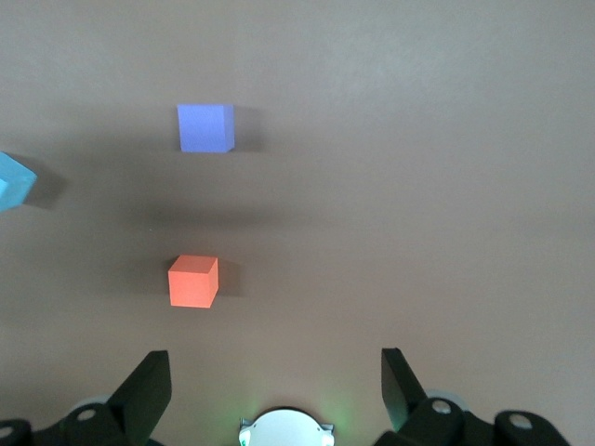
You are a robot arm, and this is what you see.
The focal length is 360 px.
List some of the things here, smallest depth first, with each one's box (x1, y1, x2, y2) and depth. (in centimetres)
1. blue cube: [178, 104, 234, 152]; 46.7 cm
2. blue cube: [0, 152, 36, 211]; 52.5 cm
3. orange cube: [168, 255, 218, 308]; 54.3 cm

